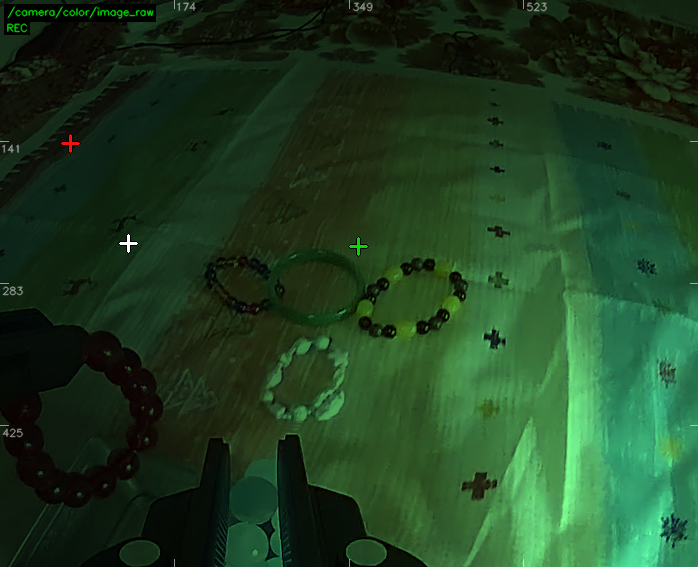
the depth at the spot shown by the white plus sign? 42.9 centimetres
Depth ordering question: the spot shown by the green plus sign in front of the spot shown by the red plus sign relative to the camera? yes
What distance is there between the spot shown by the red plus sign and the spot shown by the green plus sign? 44.4 centimetres
